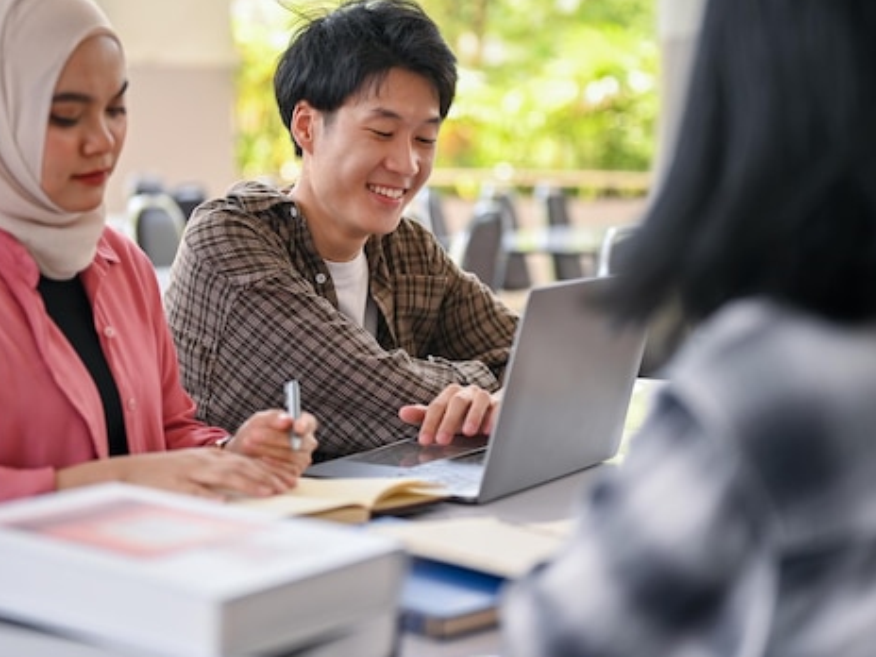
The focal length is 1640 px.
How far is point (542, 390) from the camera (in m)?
1.738
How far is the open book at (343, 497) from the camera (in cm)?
159.9
